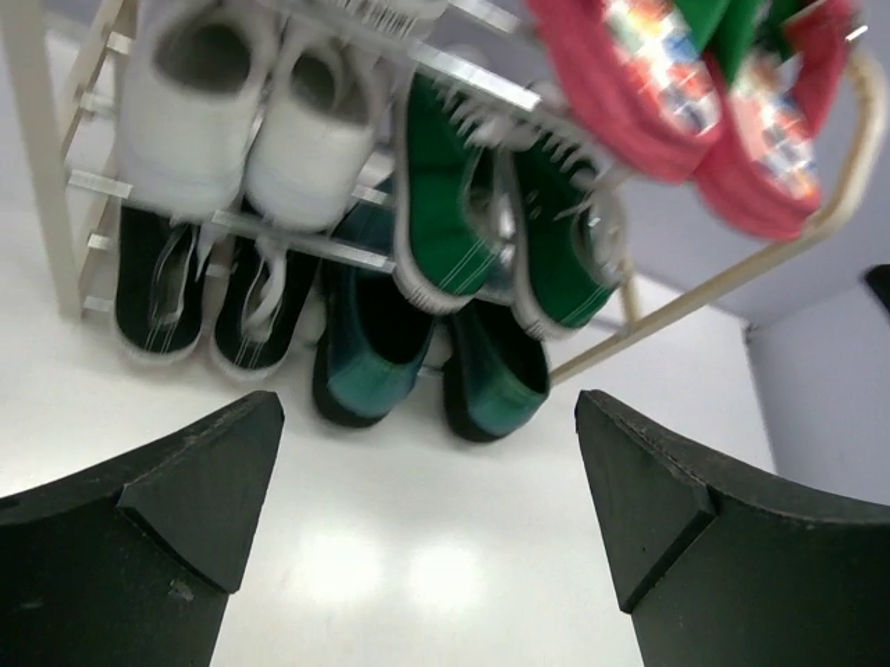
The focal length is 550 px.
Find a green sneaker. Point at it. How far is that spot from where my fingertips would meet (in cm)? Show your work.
Where the fingertips would meet: at (427, 400), depth: about 14.9 cm
Green sneaker: at (570, 228), depth: about 40.0 cm
Ahead = object depth - fingertip depth = 40.0 - 14.9 = 25.1 cm
Right of the fingertips: about 9.6 cm
Down from the fingertips: about -9.9 cm
Straight-line distance = sqrt(ahead^2 + right^2 + down^2) = sqrt(25.1^2 + 9.6^2 + (-9.9)^2) = 28.6 cm
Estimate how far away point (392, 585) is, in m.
0.487
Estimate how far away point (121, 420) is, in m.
0.437
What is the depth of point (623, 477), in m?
0.114
